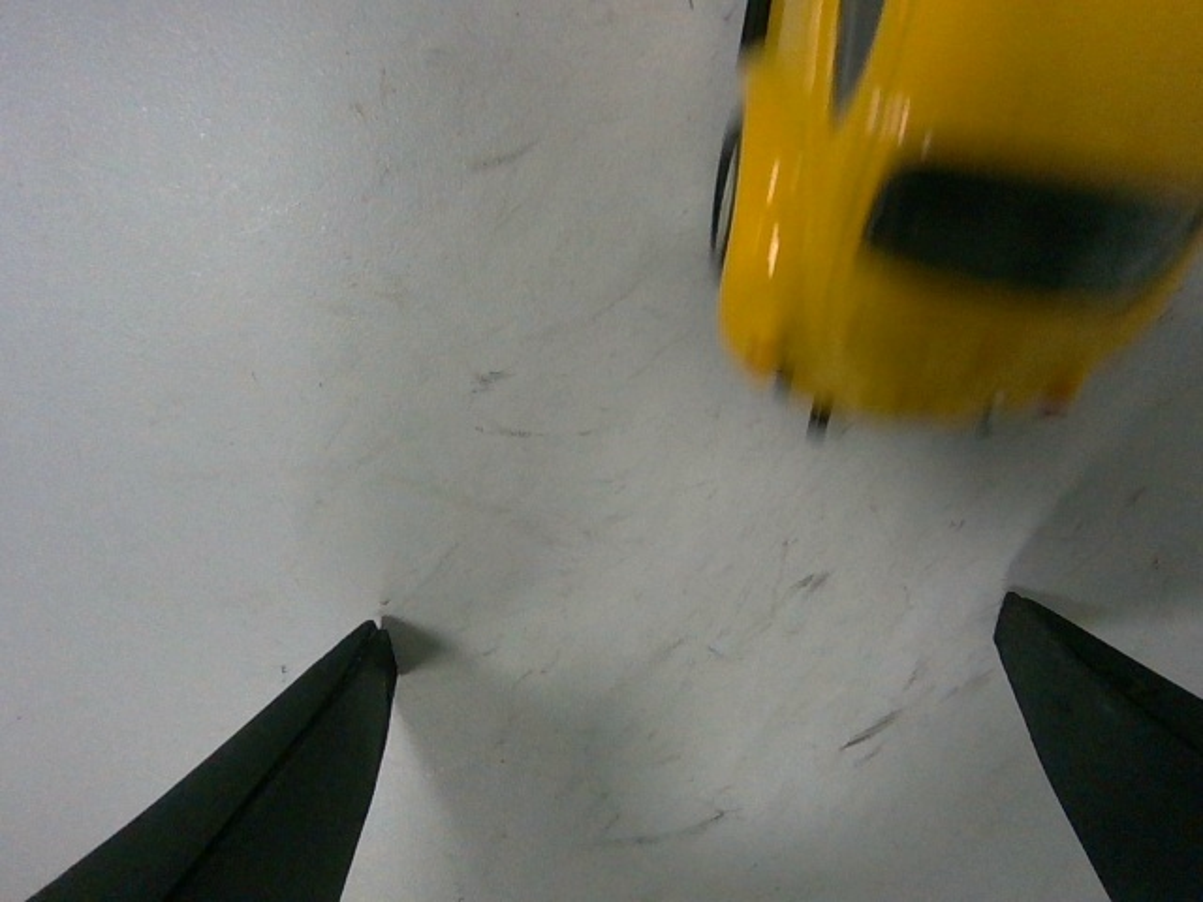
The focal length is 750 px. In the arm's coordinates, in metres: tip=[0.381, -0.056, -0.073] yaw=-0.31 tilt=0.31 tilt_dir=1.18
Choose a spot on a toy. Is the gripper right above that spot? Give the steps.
Toy: at (940, 209)
Going straight down, the gripper lands at: (658, 616)
Gap right in the picture ≈ 0.017 m
Gap up in the picture ≈ 0.051 m
Picture right, in the arm's axes = (cos(yaw), sin(yaw)) = (cos(-0.31), sin(-0.31)) = (0.952, -0.305)
Picture up, in the arm's axes = (-sin(yaw), cos(yaw)) = (0.305, 0.952)
Move = gap right × picture right + gap up × picture up = 0.017 × (0.952, -0.305) + 0.051 × (0.305, 0.952) = (0.032, 0.043) m
Goal = tip + move = (0.381, -0.056) + (0.032, 0.043) = (0.413, -0.013) m
Length of the move = √(0.032² + 0.043²) = 0.054 m
Lined up (within 0.02 m)? 0.054 ≥ 0.02, so no
